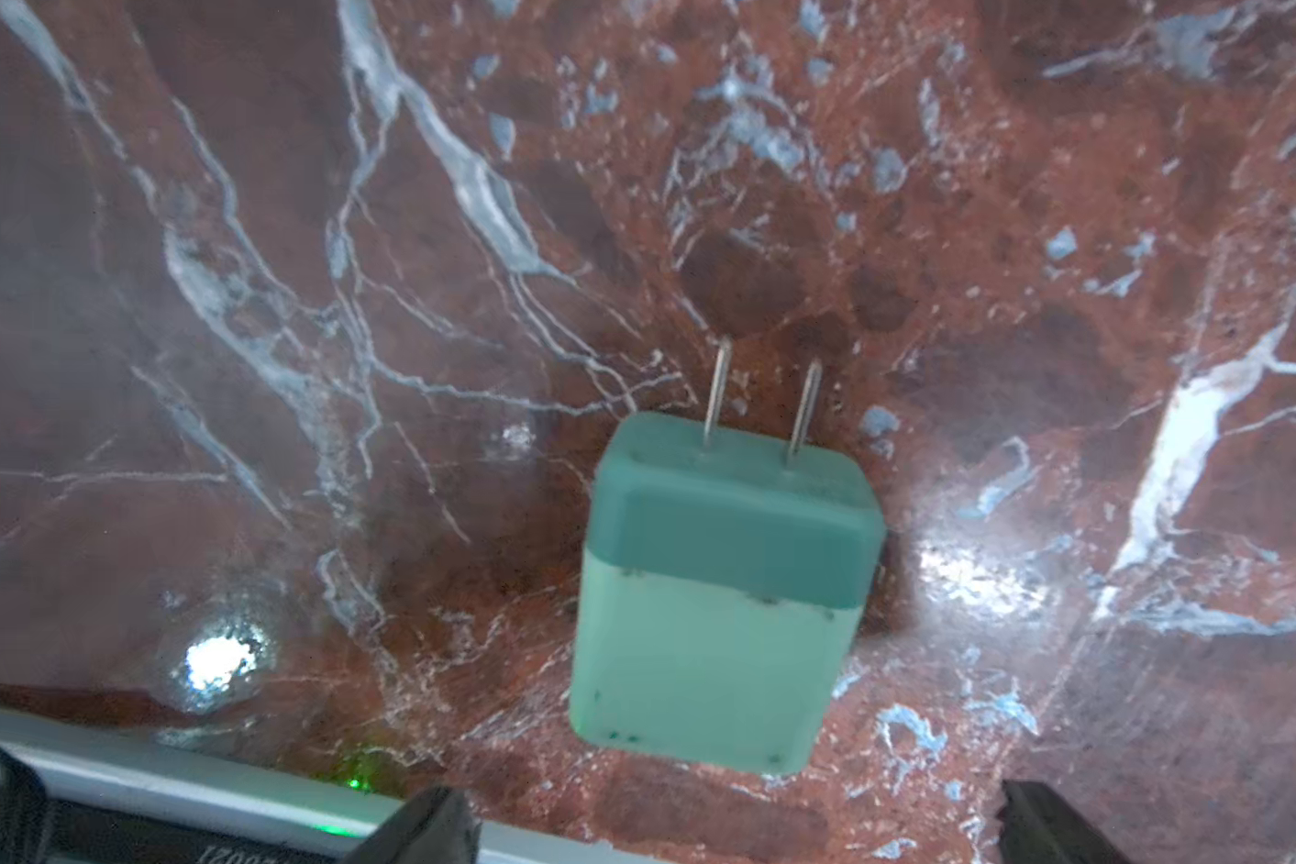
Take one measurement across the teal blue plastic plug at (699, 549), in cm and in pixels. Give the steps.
True size ~ 4.0 cm
Endpoints: (588, 530), (872, 580)
Size in the image = sqrt((872 - 588)**2 + (580 - 530)**2) = 288 px
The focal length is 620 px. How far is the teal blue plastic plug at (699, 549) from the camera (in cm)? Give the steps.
Distance = focal length * true size / size in the image = 620 * 4.0 / 288 = 8.6 cm
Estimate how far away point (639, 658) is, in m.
0.089
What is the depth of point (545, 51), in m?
0.087
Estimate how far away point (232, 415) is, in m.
0.104
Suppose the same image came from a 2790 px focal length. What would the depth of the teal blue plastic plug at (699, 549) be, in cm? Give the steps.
Distance = focal length * true size / size in the image = 2790 * 4.0 / 288 = 38.8 cm
